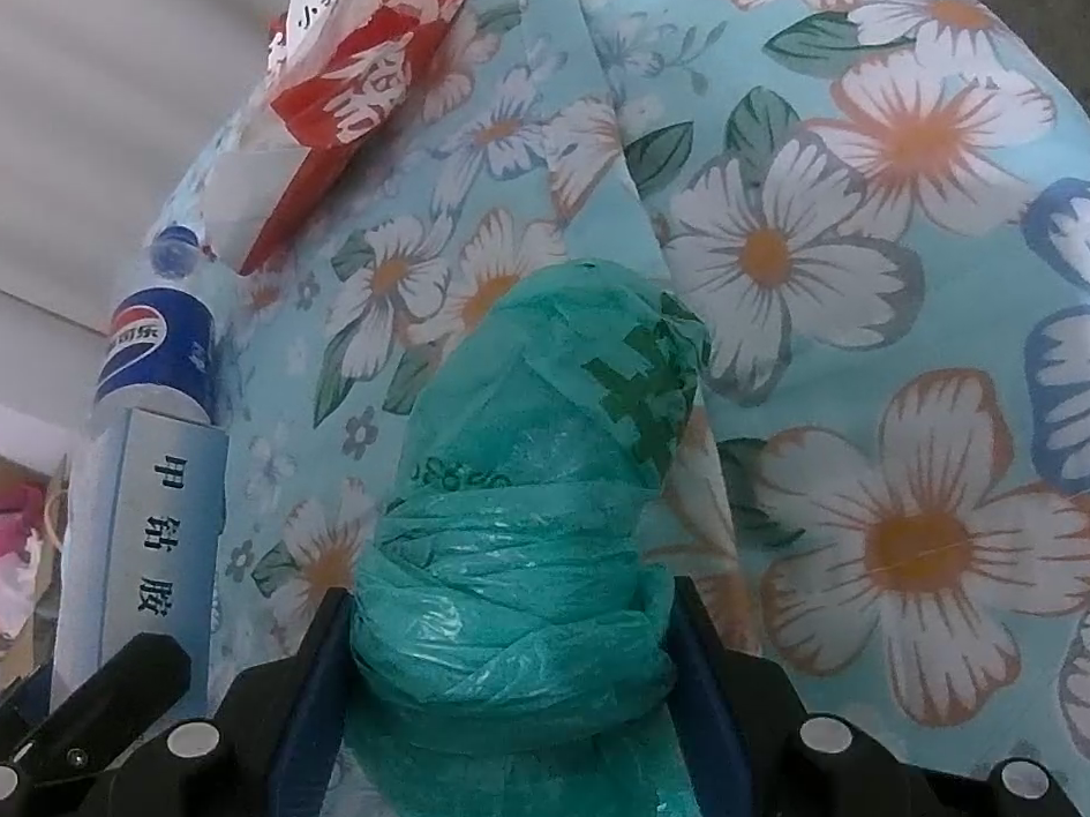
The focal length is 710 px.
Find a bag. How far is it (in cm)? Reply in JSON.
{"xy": [508, 711], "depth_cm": 9.8}
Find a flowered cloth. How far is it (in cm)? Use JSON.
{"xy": [975, 481], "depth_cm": 11.4}
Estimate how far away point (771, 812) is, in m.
0.068
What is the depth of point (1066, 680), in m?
0.090
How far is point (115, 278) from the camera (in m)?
1.318
